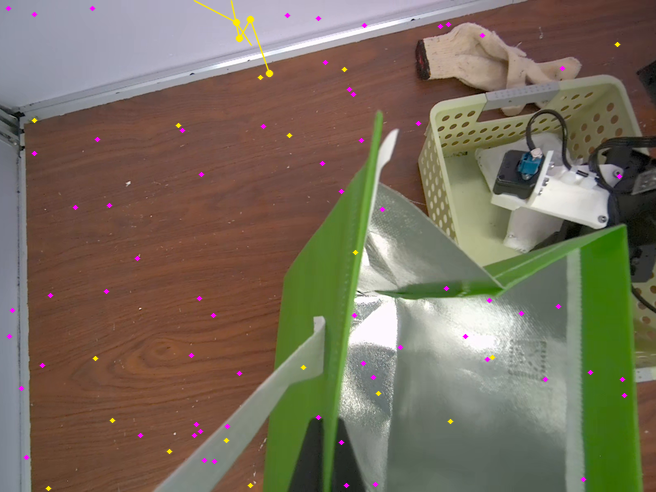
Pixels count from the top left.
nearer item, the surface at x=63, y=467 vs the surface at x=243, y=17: the surface at x=63, y=467
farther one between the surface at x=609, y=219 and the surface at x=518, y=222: the surface at x=518, y=222
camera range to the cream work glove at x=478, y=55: 0.429 m
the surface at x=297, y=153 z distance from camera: 0.413 m
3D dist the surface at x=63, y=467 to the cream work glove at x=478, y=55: 0.761 m
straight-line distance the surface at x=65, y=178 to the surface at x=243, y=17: 0.350 m
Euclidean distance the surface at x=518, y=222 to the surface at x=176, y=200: 0.459 m
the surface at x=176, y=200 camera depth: 0.397 m
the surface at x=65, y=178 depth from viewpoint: 0.411 m
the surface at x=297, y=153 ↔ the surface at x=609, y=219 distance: 0.349 m
